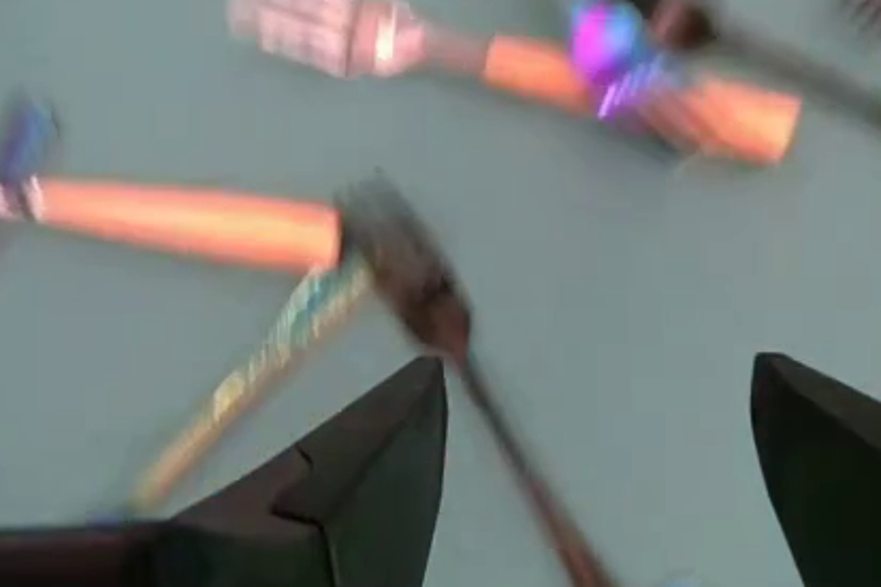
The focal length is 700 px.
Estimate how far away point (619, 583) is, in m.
0.253
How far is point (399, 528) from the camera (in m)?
0.082
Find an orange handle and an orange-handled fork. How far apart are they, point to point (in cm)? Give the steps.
Orange handle: pixel (237, 229), depth ≈ 24.5 cm
Orange-handled fork: pixel (346, 30), depth ≈ 25.4 cm
Offset across the image ≈ 8.2 cm
Depth offset = 25.4 - 24.5 = 0.9 cm
Straight-line distance = √(offset across the image² + depth offset²) = √(8.2² + 0.9²) = 8.2 cm
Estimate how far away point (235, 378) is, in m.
0.255
